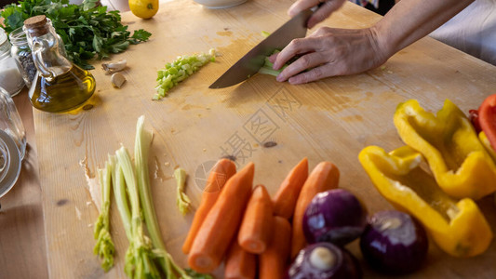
[request] depth of the orange carrot at column 221, row 222
Answer in inches. A rough figure will do. Just the number.
[reply] 26
[request] Determine whether the kitchen knife is positioned farther from the camera than the red onion at column 394, row 243.
[reply] yes
[request] distance from camera to the yellow bell pepper at column 427, row 200 in inches? A rough figure will do. Just the number.
[reply] 27
[request] The glass bottle with cork at column 55, row 71 is how far from the camera in inches? A rough figure will do. Just the number.
[reply] 37
